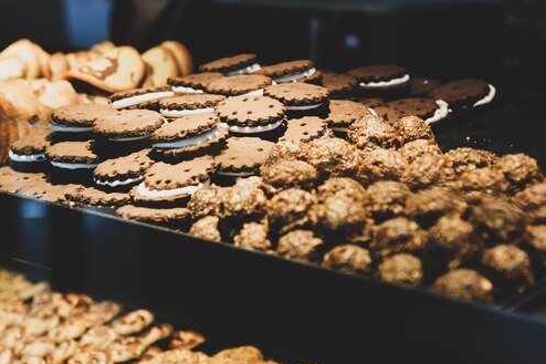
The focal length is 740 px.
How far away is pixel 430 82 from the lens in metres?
2.44

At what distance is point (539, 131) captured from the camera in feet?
6.76

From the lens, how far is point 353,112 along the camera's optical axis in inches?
82.2

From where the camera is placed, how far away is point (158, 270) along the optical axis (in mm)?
1333

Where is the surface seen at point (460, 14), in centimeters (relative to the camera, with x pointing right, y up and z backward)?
(105, 94, -421)

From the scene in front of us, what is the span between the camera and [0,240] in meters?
1.70

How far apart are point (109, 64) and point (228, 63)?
43 centimetres

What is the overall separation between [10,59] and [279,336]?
4.81ft

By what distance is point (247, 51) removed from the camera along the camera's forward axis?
9.05 ft

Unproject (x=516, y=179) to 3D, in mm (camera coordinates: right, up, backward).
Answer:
(503, 4, -1542)

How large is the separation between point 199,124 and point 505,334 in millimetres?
1044

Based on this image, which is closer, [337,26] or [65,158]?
[65,158]

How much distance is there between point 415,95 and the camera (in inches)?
92.0

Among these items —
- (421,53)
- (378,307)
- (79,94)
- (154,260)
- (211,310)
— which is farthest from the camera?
(421,53)

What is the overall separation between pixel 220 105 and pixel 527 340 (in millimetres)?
1281

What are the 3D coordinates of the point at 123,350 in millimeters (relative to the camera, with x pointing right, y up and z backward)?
(-428, -480, -2097)

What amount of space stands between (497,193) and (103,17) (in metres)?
2.19

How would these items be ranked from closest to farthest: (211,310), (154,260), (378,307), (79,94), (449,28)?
(378,307) → (154,260) → (211,310) → (79,94) → (449,28)

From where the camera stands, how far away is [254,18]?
316 cm

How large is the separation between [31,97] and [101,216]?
1079 mm

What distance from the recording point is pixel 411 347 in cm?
172

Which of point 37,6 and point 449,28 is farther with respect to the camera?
point 449,28

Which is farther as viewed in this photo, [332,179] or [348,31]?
[348,31]
